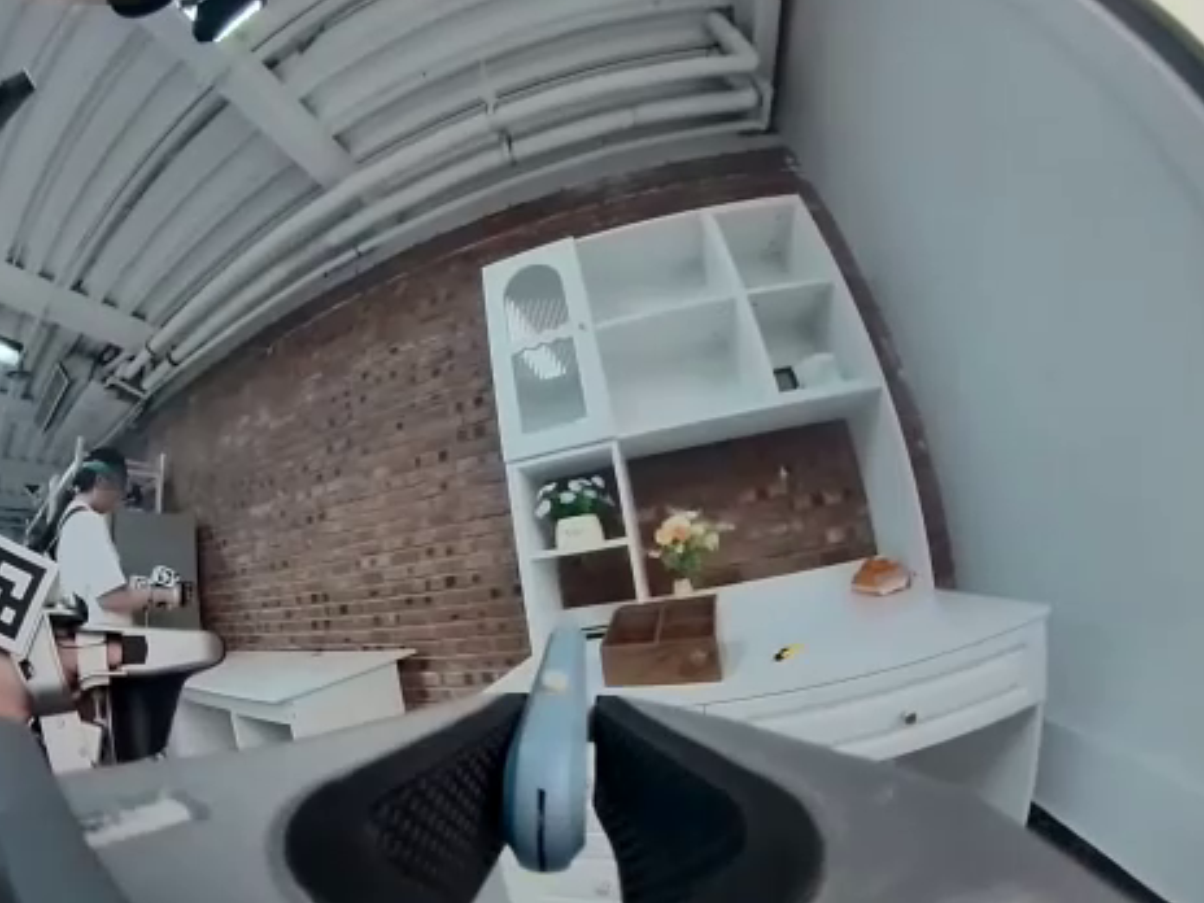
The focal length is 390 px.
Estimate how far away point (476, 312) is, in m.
1.495
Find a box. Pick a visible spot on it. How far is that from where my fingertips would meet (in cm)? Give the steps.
Where the fingertips would meet: at (540, 682), depth ≈ 10.7 cm
Box: at (662, 642), depth ≈ 59.2 cm
Forward = object depth − fingertip depth = 59.2 − 10.7 = 48.5 cm
Right of the fingertips ≈ 16.4 cm
Down from the fingertips ≈ 17.5 cm
Straight-line distance = √(forward² + right² + down²) = √(48.5² + 16.4² + 17.5²) = 54.1 cm
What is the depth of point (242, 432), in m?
1.789
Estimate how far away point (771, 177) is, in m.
1.270
